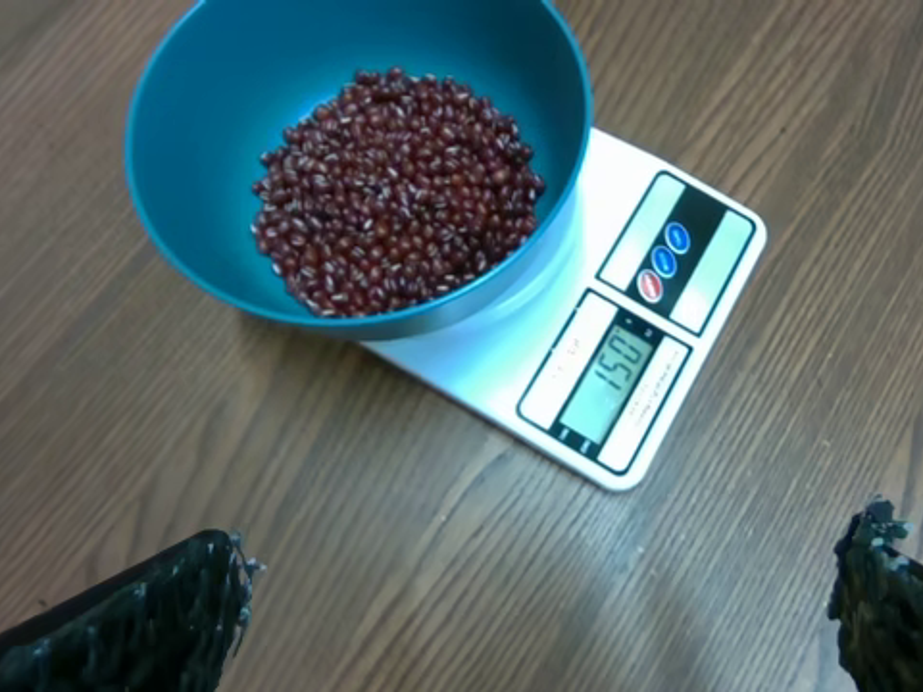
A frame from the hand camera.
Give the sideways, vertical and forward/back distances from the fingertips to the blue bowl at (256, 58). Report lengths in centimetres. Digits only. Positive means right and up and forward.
[-12.3, 6.7, 22.0]

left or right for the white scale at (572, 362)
right

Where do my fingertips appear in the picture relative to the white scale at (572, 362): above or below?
below

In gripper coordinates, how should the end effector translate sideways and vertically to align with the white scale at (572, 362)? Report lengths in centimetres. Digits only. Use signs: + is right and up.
[1.1, -5.5]

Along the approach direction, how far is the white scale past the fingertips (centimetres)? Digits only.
17.6

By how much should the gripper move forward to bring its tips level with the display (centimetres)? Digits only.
17.2

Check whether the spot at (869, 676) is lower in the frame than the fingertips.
yes

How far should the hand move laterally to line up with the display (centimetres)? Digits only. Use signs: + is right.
2.8

